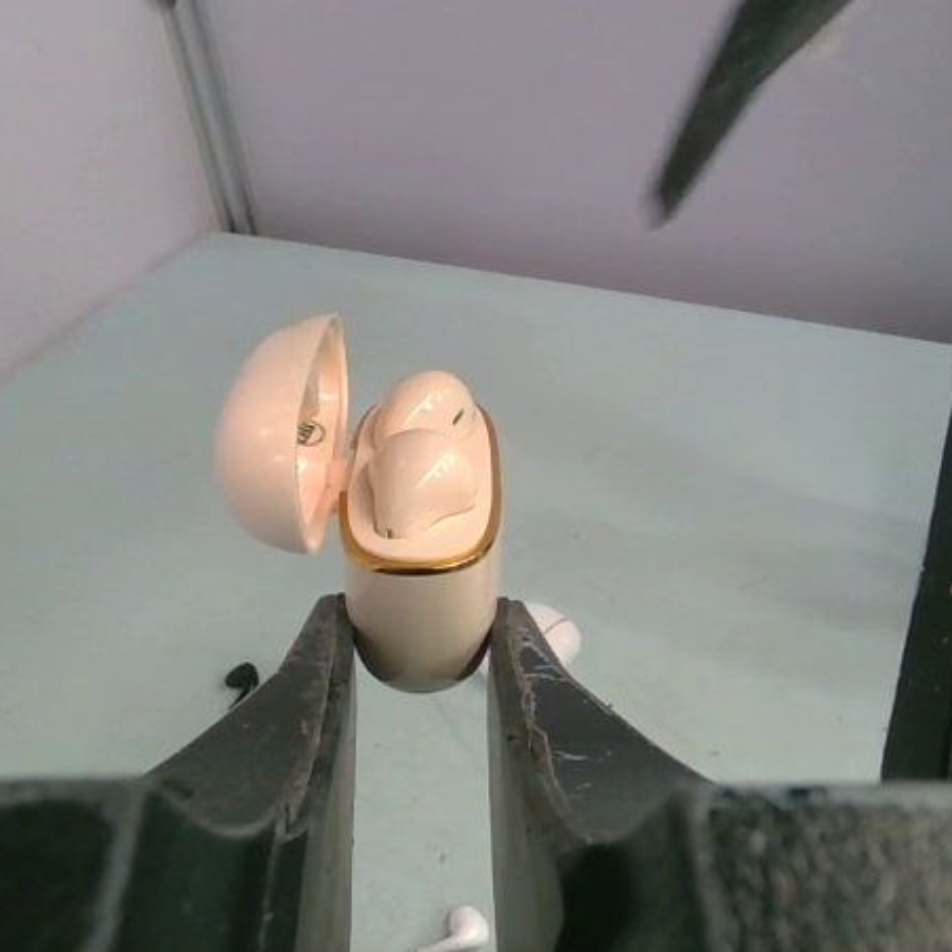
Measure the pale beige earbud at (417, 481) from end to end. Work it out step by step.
Actual size: about 1.5 cm
Edges: (371, 489), (473, 473)
Apparent size = sqrt((473 - 371)^2 + (489 - 473)^2) = 103 px
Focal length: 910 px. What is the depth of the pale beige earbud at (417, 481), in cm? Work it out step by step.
Depth = focal length * actual size / apparent size = 910 * 1.5 / 103 = 13.3 cm
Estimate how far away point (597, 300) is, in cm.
76.1
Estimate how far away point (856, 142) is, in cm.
65.6
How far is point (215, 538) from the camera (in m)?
0.59
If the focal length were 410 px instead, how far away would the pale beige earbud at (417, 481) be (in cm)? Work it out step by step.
Depth = focal length * actual size / apparent size = 410 * 1.5 / 103 = 6.0 cm
